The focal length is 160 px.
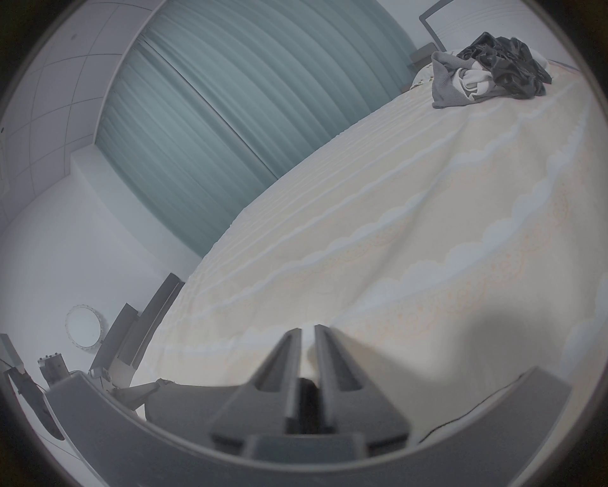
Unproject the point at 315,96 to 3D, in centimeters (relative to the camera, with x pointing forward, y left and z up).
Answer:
(100.5, -9.3, 114.3)

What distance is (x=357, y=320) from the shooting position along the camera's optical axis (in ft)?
0.29

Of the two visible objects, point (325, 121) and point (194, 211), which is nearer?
point (325, 121)

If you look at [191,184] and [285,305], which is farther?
[191,184]

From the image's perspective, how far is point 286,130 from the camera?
3.894ft

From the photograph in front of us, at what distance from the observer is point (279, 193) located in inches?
24.52

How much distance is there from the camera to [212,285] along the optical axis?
1.135 ft

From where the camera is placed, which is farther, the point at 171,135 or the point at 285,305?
the point at 171,135

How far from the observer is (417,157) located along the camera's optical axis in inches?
6.34

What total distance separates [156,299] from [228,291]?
6.726 ft

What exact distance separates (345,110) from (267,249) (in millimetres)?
1374

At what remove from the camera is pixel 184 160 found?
4.396 feet

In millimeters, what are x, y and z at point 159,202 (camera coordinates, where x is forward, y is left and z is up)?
(1644, 1853, 536)

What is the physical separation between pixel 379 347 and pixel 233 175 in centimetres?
170.2

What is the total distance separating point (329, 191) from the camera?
0.871 feet

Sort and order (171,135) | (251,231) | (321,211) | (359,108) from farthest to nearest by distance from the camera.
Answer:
(171,135), (359,108), (251,231), (321,211)

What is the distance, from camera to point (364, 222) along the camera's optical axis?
0.487 feet

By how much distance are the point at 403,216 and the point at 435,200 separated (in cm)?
2.9

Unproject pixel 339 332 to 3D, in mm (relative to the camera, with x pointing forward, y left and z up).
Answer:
(90, -21, -52)

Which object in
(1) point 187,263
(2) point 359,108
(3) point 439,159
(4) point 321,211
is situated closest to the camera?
(3) point 439,159

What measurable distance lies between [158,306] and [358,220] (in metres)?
2.25

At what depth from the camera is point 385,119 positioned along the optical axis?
432 millimetres
